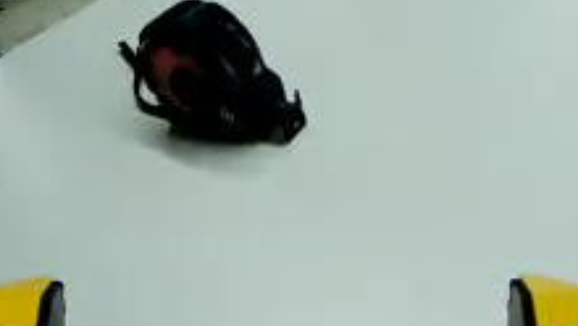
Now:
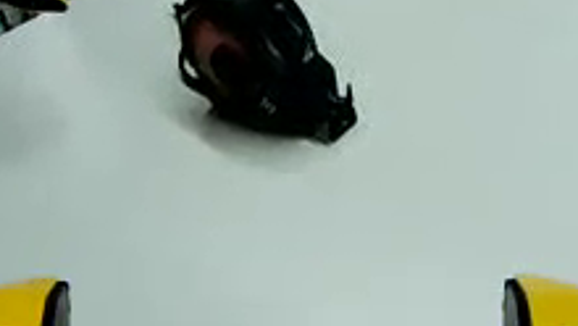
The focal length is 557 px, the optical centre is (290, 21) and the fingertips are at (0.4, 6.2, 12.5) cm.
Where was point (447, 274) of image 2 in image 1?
[420, 273]
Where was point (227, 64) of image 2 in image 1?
[185, 84]
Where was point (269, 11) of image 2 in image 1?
[221, 32]
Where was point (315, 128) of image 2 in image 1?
[271, 132]
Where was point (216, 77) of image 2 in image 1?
[176, 97]
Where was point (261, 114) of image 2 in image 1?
[222, 125]
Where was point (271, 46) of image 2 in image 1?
[226, 63]
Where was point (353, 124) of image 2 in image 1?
[303, 126]
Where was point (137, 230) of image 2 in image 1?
[122, 238]
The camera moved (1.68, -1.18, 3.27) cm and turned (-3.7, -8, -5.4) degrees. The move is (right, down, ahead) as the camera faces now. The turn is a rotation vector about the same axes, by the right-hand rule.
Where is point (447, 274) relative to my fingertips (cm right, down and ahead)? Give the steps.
In image 1: (420, 273)
Lens distortion: too large to triangulate
Depth ≈ 19.9 cm
Right of the camera ≈ 6.3 cm
Down from the camera ≈ 10.1 cm
Offset = (right, down, depth) - fingertips = (6.3, 10.1, 19.9) - (0.4, 6.2, 12.5) = (5.9, 3.9, 7.4) cm
Between the fingers? no
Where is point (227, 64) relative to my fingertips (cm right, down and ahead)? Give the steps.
In image 1: (185, 84)
Lens distortion: small
Without the rotation = (185, 84) rotated by (3.7, 8, 5.4) degrees = (261, 41)
Shift in x = 261 - 227 = 34 px
Pixels from centre = 261 - 290 = -29 px
Depth = (focal length * move right - pixels from centre * move ahead) / shift = (557 * 1.68 - (-29) * 3.27) / 34 = (935.76 - (-94.83)) / 34 = 1030.59 / 34 = 30.3 cm
Right of the camera = (x - centre x) * depth / focal length = (227 - 290) * 30.3 / 557 = -3.4 cm
Down from the camera = (y - centre y) * depth / focal length = (64 - 21) * 30.3 / 557 = 2.3 cm
Offset = (right, down, depth) - fingertips = (-3.4, 2.3, 30.3) - (0.4, 6.2, 12.5) = (-3.8, -3.9, 17.8) cm
Between the fingers? no
